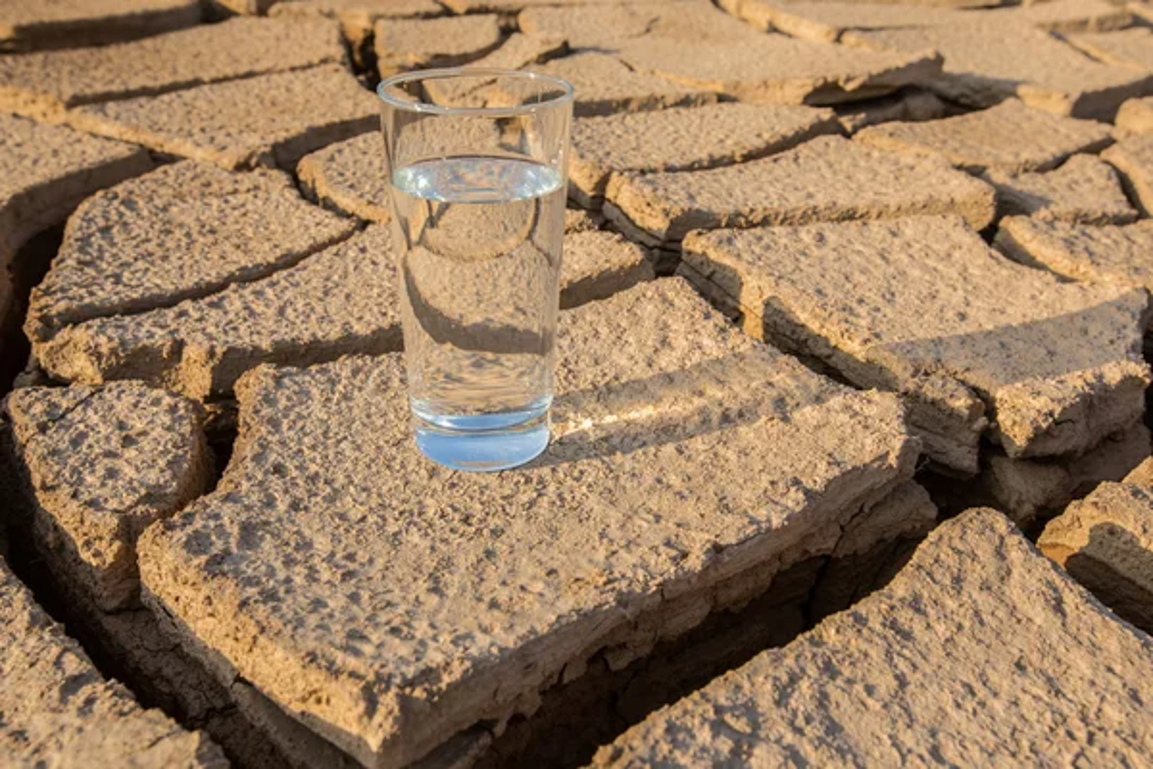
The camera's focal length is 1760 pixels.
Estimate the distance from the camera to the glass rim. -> 0.667 metres
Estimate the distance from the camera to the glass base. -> 0.672 metres
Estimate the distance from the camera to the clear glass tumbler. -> 0.640 metres
